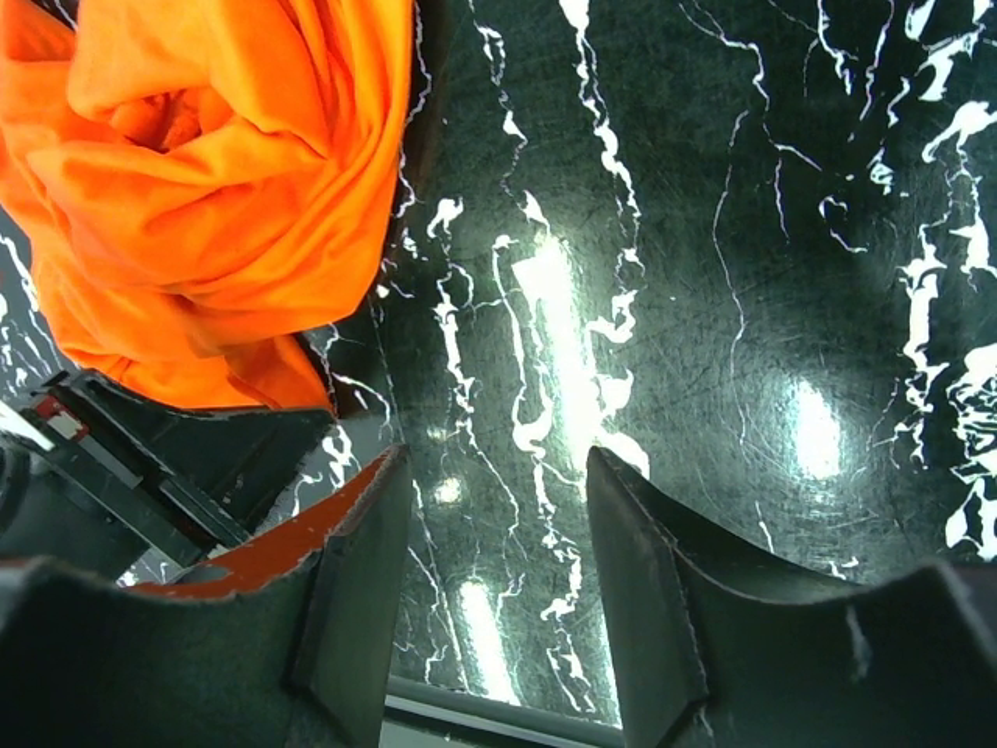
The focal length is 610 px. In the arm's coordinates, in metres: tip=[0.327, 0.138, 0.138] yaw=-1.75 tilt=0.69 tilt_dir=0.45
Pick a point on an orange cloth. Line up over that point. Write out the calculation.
Orange cloth: at (198, 155)
Where the gripper would land: (632, 338)
Offset right in the picture ≈ -0.162 m
Offset up in the picture ≈ 0.074 m
Picture right, in the arm's axes = (cos(yaw), sin(yaw)) = (cos(-1.75), sin(-1.75)) = (-0.178, -0.984)
Picture up, in the arm's axes = (-sin(yaw), cos(yaw)) = (0.984, -0.178)
Move = offset right * picture right + offset up * picture up = -0.162 * (-0.178, -0.984) + 0.074 * (0.984, -0.178) = (0.102, 0.146) m
Goal = tip + move = (0.327, 0.138) + (0.102, 0.146) = (0.429, 0.284) m
Length of the move = sqrt(0.102^2 + 0.146^2) = 0.178 m
Lined up before the move (within 0.02 m)? 0.178 >= 0.02, so no
